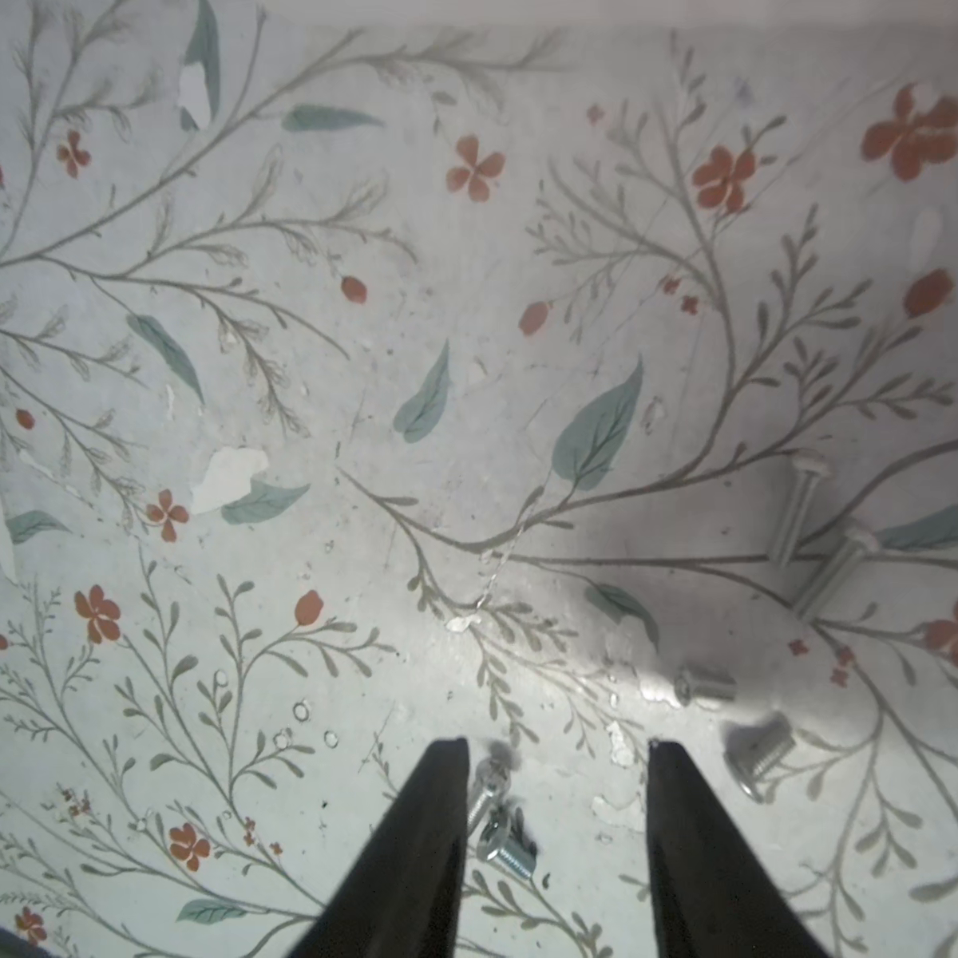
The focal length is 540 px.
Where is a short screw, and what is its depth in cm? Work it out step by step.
Location: (754, 756)
Edge pixels: (736, 780), (794, 742)
Span in the image = √((794 − 736)² + (780 − 742)²) = 69 px
Physical span ≈ 1.7 cm
Depth = focal length × physical span ÷ span in the image = 540 × 1.7 ÷ 69 = 13.3 cm
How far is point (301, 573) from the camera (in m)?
0.16
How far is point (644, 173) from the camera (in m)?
0.12
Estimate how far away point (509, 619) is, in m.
0.14
